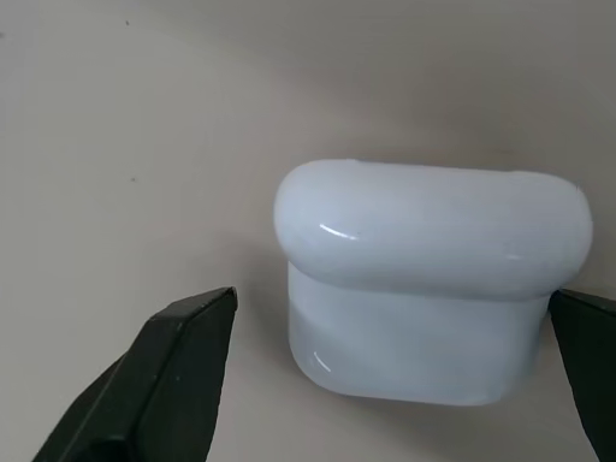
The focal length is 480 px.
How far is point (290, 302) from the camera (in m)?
0.092
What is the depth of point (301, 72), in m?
0.087
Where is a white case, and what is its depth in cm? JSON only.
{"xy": [431, 285], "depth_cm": 8.0}
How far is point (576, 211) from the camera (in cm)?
7.4
